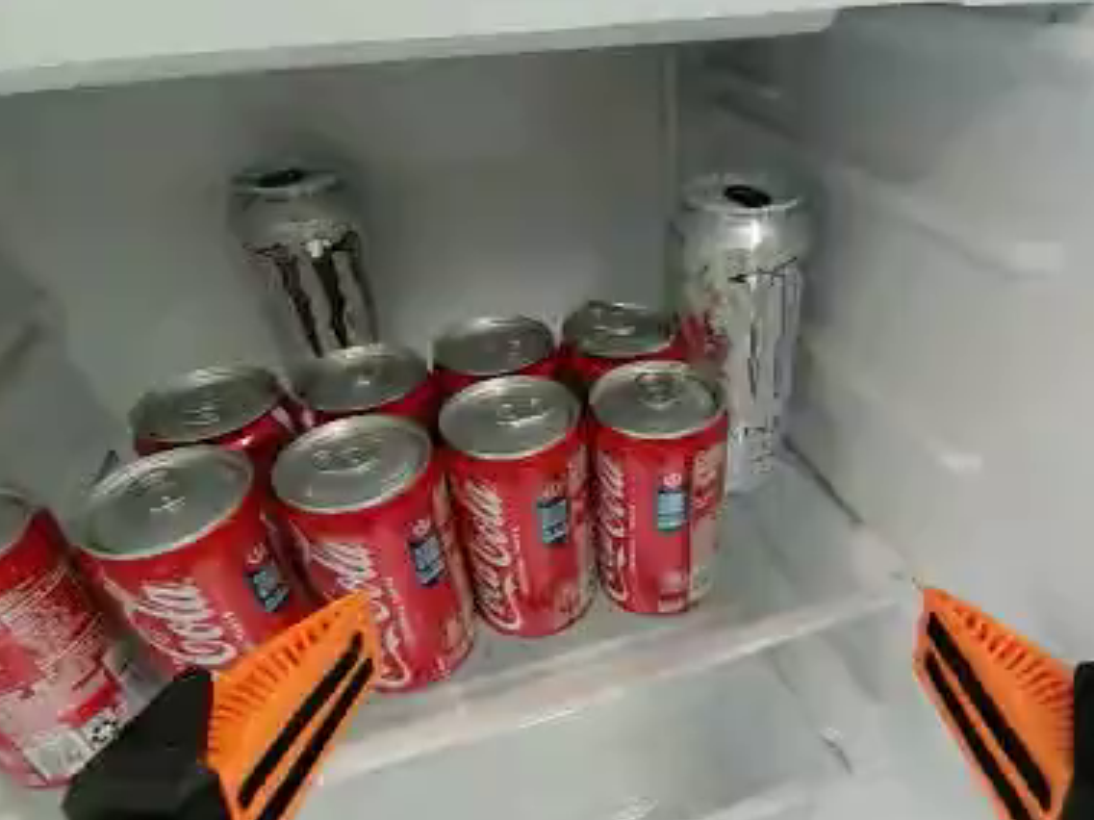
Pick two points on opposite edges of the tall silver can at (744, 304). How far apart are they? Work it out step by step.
Actual size ≈ 15.4 cm
Endpoints: (744, 180), (744, 489)
Size in pixels = 489 - 180 = 309 px
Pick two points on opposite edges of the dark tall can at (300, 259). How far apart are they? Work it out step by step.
Actual size ≈ 4.8 cm
Endpoints: (262, 272), (358, 240)
Size in pixels = √((358 - 262)² + (272 - 240)²) = 101 px
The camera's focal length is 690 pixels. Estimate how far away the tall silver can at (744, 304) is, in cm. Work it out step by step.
Distance from the camera = focal length × actual size / size in pixels = 690 × 15.4 / 309 = 34.4 cm
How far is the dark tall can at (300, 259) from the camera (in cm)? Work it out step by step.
Distance from the camera = focal length × actual size / size in pixels = 690 × 4.8 / 101 = 32.8 cm
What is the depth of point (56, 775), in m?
0.240
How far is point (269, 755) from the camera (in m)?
0.132
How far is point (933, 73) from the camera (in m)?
0.247
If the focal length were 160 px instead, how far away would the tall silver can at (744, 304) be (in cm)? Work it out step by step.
Distance from the camera = focal length × actual size / size in pixels = 160 × 15.4 / 309 = 8.0 cm
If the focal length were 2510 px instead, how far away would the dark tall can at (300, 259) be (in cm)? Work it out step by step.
Distance from the camera = focal length × actual size / size in pixels = 2510 × 4.8 / 101 = 119.3 cm
